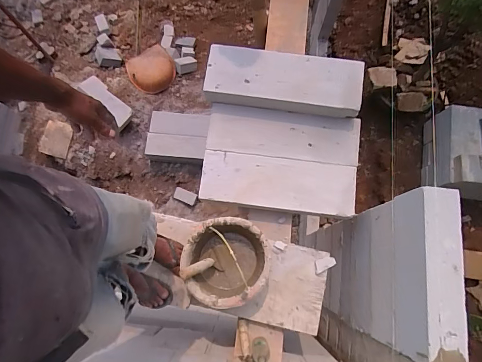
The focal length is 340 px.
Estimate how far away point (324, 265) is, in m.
1.286
